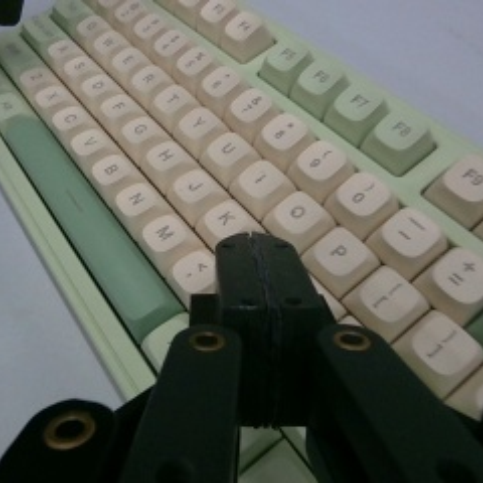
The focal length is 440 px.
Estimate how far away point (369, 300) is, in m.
0.125
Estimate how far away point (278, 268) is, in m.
0.091
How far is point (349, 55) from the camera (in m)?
0.228
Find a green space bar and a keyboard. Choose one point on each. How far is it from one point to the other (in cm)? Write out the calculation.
Green space bar: pixel (143, 300), depth ~ 13.7 cm
Keyboard: pixel (174, 129), depth ~ 17.7 cm
Gap in the image plane ~ 6.4 cm
Depth gap = 17.7 - 13.7 = 4.0 cm
Total distance = sqrt(gap in the image plane**2 + depth gap**2) = sqrt(6.4**2 + 4.0**2) = 7.5 cm
